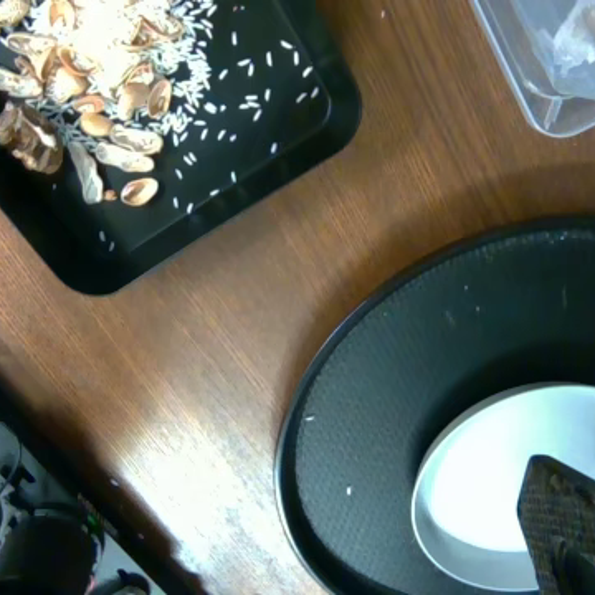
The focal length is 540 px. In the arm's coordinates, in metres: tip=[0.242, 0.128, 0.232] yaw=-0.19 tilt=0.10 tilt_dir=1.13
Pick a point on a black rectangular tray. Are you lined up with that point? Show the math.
Black rectangular tray: at (106, 240)
Going straight down, the gripper lands at: (256, 210)
Offset right in the picture ≈ -0.091 m
Offset up in the picture ≈ -0.019 m
Picture right, in the arm's axes = (cos(yaw), sin(yaw)) = (cos(-0.19), sin(-0.19)) = (0.982, -0.189)
Picture up, in the arm's axes = (-sin(yaw), cos(yaw)) = (0.189, 0.982)
Move = offset right × picture right + offset up × picture up = -0.091 × (0.982, -0.189) + (-0.019) × (0.189, 0.982) = (-0.093, -0.001) m
Target = tip + move = (0.242, 0.128) + (-0.093, -0.001) = (0.149, 0.127) m
Distance to move = √((-0.093)² + (-0.001)²) = 0.093 m
Lined up (within 0.02 m)? 0.093 ≥ 0.02, so no
